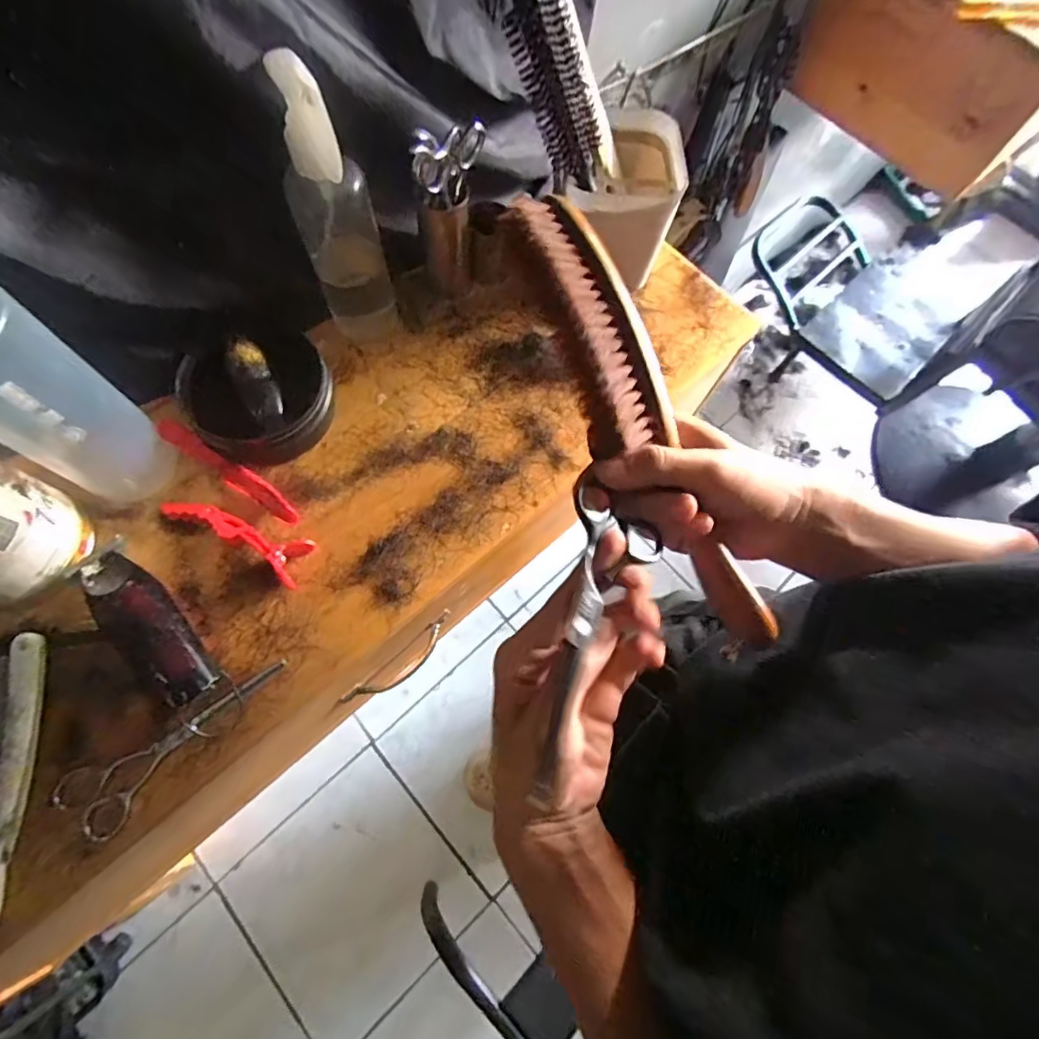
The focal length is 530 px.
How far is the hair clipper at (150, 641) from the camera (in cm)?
34.0
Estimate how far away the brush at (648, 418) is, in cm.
27.9
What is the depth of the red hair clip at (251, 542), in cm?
37.2
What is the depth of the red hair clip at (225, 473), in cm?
37.9
